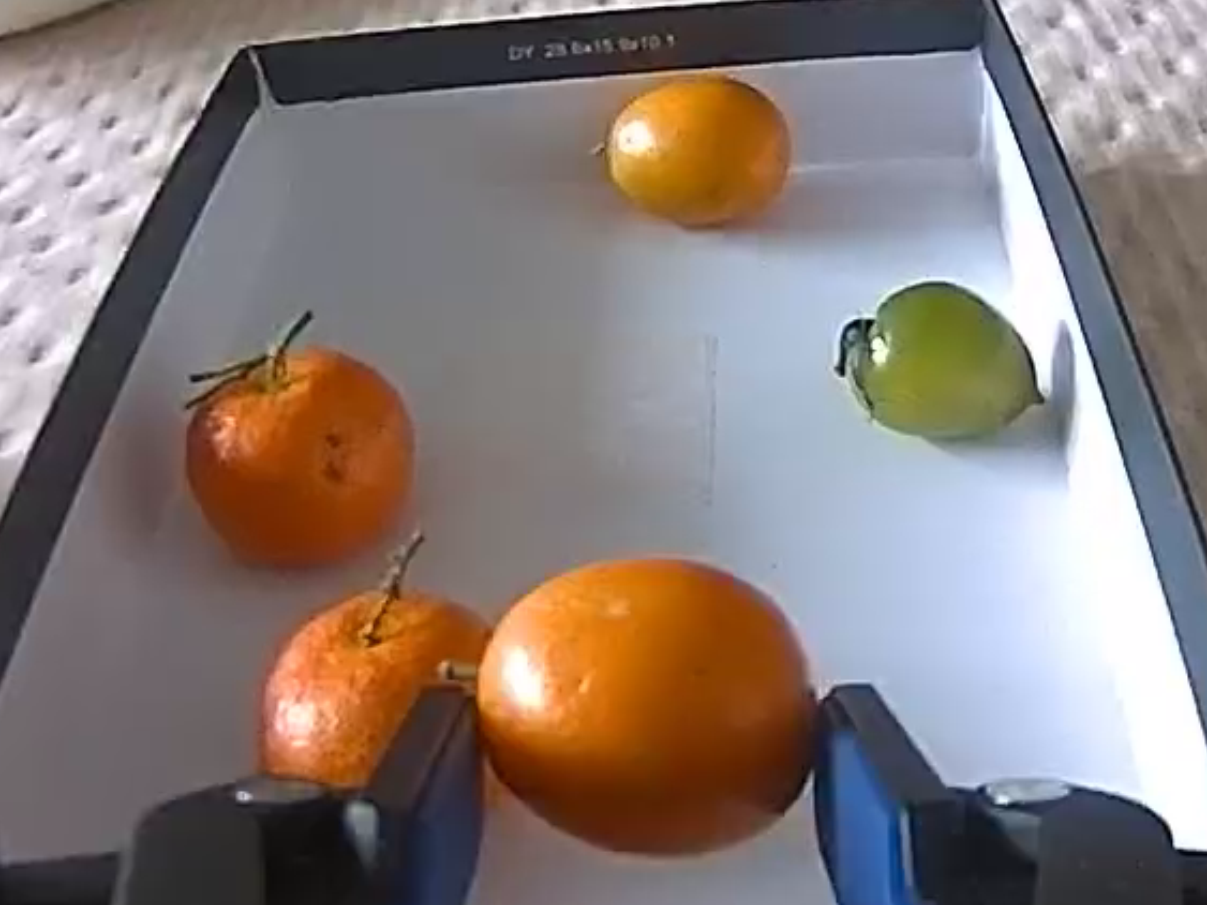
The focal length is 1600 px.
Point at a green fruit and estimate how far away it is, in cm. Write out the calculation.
Location: (940, 365)
Edges: (888, 295), (987, 436)
Size in pixels = sqrt((987 - 888)^2 + (436 - 295)^2) = 172 px
Physical size ≈ 3.0 cm
Depth = focal length * physical size / size in pixels = 1600 * 3.0 / 172 = 27.9 cm
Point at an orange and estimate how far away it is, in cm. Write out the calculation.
Location: (642, 695)
Edges: (646, 560), (646, 854)
Size in pixels = 854 - 560 = 294 px
Physical size ≈ 2.6 cm
Depth = focal length * physical size / size in pixels = 1600 * 2.6 / 294 = 14.1 cm
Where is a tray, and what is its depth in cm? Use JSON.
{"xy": [618, 384], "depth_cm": 30.3}
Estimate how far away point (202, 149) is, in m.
0.324
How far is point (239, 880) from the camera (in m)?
0.082
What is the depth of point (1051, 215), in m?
0.283
